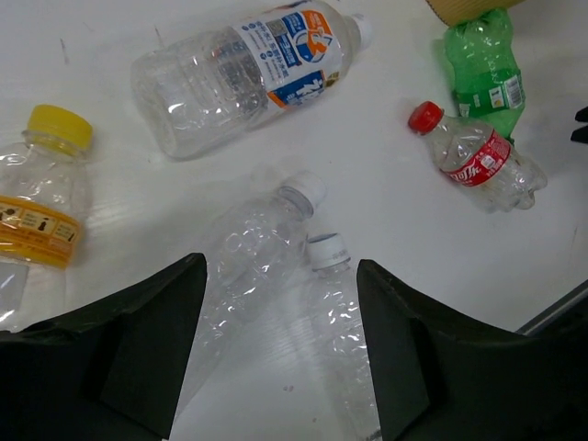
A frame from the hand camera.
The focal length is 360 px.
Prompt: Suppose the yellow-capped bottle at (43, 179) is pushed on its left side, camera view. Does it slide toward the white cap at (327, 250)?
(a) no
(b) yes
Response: b

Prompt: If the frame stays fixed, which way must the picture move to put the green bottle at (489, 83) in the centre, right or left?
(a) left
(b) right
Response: a

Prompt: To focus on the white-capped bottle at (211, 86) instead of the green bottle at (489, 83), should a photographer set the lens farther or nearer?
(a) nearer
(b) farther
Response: a

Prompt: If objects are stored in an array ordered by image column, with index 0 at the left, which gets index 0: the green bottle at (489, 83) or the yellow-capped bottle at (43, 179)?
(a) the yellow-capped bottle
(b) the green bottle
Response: a

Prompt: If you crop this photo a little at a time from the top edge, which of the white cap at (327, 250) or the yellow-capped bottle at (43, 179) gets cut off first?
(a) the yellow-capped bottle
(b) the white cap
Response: a

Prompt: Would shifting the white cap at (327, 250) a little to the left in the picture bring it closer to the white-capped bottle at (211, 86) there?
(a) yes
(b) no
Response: a

